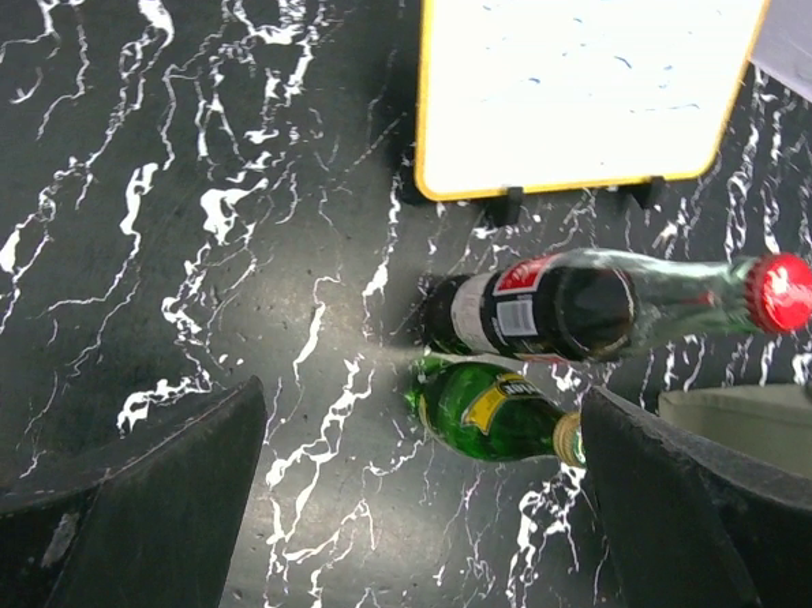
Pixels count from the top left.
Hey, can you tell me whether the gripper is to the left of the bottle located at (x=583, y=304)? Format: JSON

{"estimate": true}

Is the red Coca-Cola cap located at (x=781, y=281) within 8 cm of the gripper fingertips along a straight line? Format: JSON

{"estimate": false}

